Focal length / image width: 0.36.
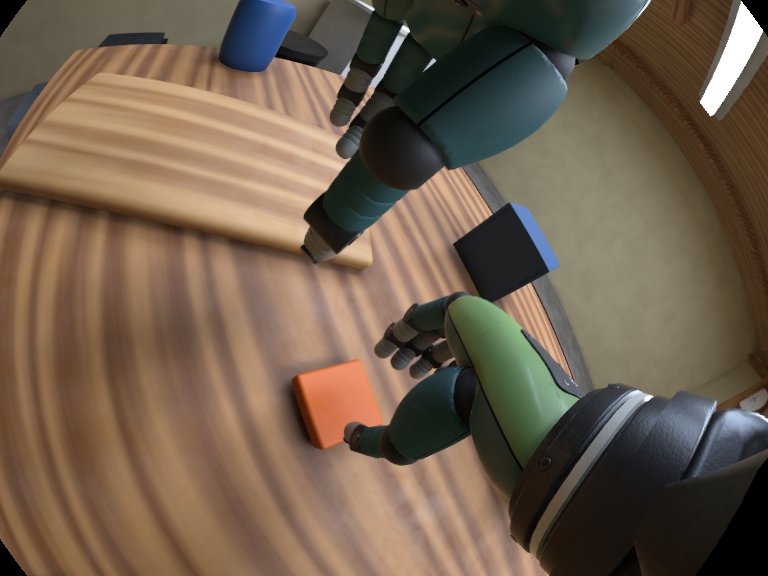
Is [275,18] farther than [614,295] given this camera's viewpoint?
No

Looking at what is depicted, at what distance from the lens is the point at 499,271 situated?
0.451m

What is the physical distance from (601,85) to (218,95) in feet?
16.256

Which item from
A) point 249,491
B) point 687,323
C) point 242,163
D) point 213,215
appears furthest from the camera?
point 687,323

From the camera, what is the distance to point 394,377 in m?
0.302

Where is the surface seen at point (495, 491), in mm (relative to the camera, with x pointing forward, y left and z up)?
(304, -163, -297)

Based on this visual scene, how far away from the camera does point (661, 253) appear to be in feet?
7.986

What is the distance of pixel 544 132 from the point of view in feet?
11.009

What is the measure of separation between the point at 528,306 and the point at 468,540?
529 mm

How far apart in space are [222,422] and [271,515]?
0.090 metres

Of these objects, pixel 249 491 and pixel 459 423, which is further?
pixel 249 491

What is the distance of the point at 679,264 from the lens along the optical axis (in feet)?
7.324

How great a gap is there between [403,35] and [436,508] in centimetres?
202.1

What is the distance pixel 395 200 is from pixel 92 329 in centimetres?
26.1

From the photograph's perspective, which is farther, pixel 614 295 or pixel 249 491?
pixel 614 295

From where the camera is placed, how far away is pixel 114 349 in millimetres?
145

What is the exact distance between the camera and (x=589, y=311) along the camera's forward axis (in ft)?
11.150

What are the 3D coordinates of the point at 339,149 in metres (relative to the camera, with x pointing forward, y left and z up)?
(0.141, 0.025, 0.078)

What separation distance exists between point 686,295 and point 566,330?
2.050m

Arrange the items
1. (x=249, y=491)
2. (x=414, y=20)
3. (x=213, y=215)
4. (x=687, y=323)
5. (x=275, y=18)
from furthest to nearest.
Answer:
1. (x=687, y=323)
2. (x=275, y=18)
3. (x=213, y=215)
4. (x=249, y=491)
5. (x=414, y=20)

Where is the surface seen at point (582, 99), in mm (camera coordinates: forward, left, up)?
(2732, -3020, 2868)

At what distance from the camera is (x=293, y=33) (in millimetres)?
1133

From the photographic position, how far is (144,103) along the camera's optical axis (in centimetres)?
21.1
